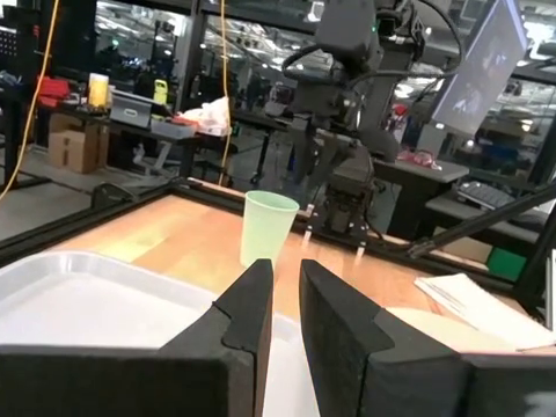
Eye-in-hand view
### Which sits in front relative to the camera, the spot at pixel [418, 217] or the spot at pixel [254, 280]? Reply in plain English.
The spot at pixel [254, 280] is in front.

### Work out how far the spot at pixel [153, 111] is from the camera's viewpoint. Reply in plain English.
7.2 feet or so.

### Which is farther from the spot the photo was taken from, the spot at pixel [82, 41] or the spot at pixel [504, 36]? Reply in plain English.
The spot at pixel [82, 41].

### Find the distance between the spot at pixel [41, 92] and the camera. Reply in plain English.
Close to 6.7 feet.

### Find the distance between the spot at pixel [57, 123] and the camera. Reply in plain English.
I'd estimate 11.1 feet.

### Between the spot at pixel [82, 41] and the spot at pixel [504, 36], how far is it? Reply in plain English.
About 11.5 feet apart.

